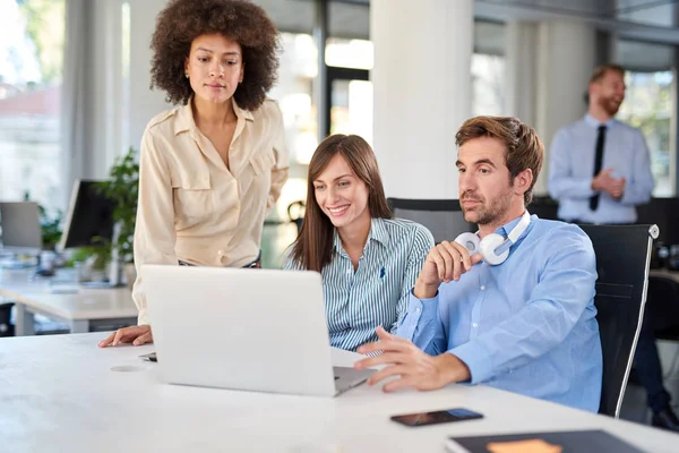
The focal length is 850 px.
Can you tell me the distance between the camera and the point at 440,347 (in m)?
2.11

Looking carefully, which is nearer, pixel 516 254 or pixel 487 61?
pixel 516 254

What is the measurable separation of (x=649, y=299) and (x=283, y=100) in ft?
17.9

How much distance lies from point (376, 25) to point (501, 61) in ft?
19.2

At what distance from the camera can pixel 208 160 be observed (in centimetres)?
279

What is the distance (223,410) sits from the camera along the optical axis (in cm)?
147

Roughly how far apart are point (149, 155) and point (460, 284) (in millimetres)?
1125

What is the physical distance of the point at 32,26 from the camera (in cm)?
795

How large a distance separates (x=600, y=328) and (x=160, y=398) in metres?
1.01

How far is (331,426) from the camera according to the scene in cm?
135

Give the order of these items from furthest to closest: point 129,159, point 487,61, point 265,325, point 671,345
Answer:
point 487,61 → point 671,345 → point 129,159 → point 265,325

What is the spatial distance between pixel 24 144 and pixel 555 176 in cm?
518

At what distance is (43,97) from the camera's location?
8.08 metres

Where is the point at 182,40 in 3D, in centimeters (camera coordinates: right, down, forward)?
(-53, -63, 286)

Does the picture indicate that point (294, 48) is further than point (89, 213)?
Yes

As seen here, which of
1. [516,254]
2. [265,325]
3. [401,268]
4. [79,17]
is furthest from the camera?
[79,17]

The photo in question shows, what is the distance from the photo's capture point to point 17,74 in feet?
26.0

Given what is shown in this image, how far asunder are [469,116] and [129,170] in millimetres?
1874

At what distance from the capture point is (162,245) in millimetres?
2619

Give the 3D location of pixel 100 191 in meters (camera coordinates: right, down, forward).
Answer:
(-1.28, -0.18, 4.53)

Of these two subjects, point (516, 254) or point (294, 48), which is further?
point (294, 48)

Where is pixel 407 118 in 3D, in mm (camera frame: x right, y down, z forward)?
(382, -602, 4723)

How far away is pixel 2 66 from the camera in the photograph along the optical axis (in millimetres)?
7863
